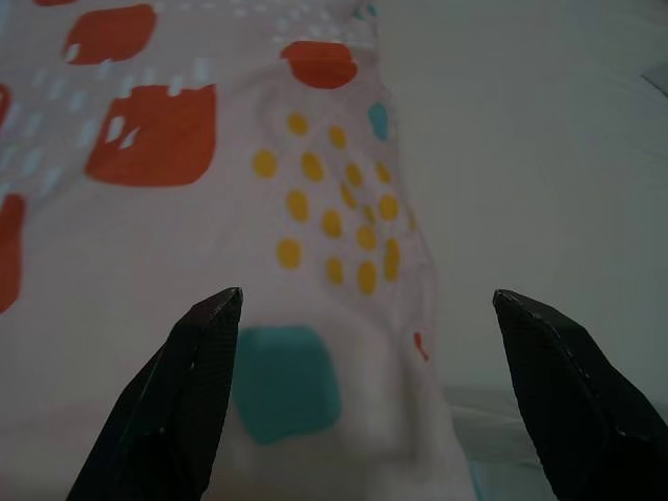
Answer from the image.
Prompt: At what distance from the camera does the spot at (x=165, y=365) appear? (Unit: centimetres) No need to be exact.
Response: Approx. 8 centimetres

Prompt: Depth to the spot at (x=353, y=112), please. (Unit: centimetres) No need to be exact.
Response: Approx. 27 centimetres

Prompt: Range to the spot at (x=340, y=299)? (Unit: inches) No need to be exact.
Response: Approx. 8 inches

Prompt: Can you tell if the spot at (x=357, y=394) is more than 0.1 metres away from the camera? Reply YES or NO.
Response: YES

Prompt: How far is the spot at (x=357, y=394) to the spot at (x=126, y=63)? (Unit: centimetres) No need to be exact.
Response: Approx. 22 centimetres

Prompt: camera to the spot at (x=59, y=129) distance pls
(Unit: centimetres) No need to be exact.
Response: Approx. 22 centimetres

